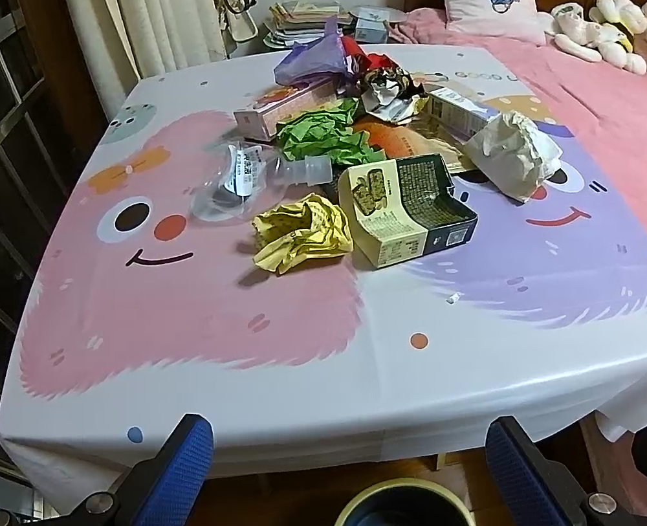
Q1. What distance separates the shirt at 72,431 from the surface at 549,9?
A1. not in the image

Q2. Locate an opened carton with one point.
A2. 409,209

